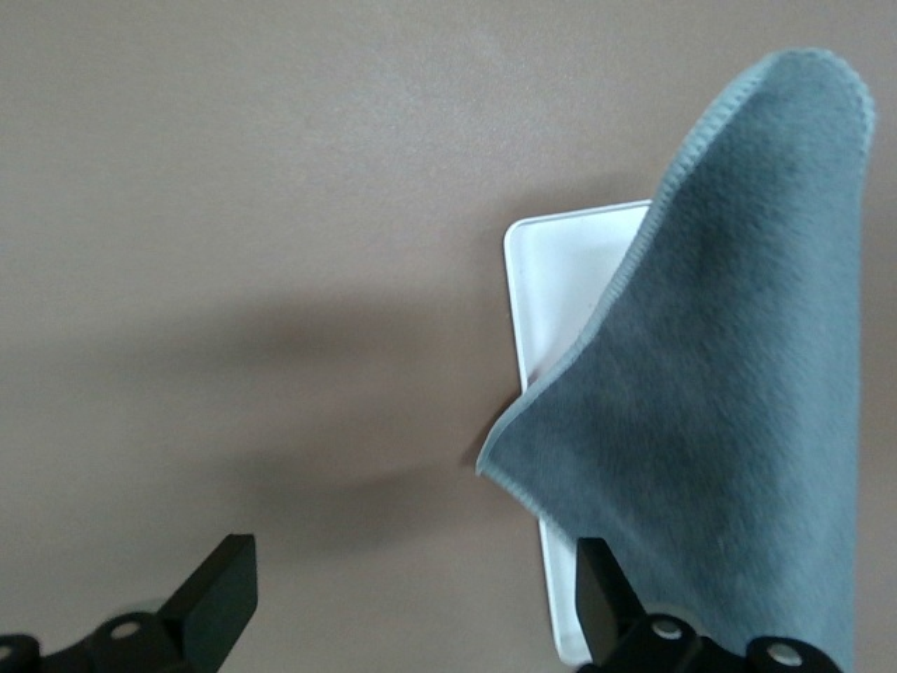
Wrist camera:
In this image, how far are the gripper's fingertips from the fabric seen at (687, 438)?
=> 9.0 cm
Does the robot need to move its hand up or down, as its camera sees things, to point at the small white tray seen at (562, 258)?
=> up
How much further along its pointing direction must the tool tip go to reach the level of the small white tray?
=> 9.9 cm
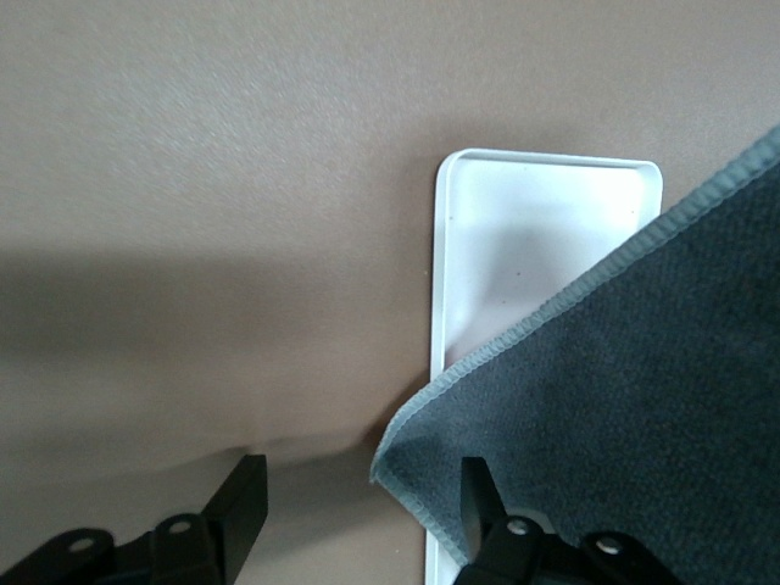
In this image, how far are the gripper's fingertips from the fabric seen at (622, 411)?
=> 8.7 cm
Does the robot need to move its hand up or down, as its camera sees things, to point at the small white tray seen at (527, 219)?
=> up
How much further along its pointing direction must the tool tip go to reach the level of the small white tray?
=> 2.7 cm
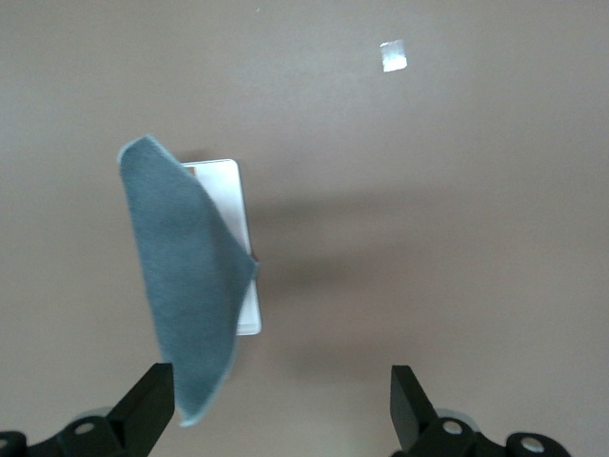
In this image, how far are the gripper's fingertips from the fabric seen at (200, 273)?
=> 22.9 cm
